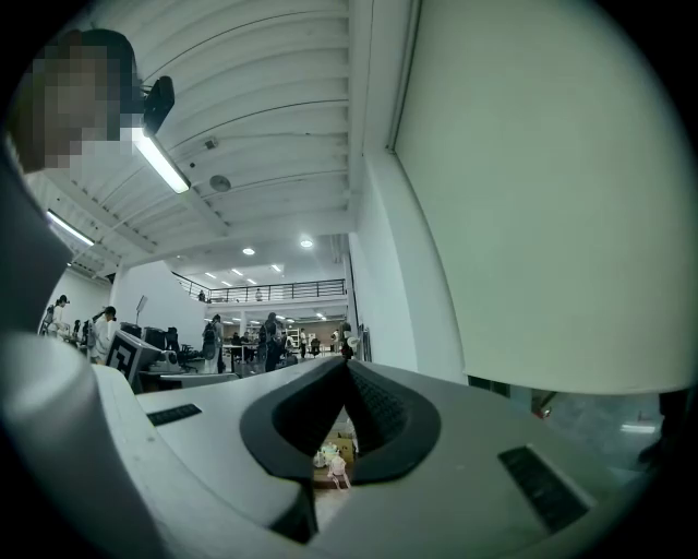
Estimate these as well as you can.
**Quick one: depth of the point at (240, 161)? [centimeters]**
115.7 centimeters

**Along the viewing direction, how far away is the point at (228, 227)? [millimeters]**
1947 millimeters

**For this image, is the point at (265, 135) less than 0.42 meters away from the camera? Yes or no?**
No

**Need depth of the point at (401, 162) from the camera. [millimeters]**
906 millimeters

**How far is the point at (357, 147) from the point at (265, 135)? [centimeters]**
75.0 centimeters

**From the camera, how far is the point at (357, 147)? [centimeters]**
107.6 centimeters

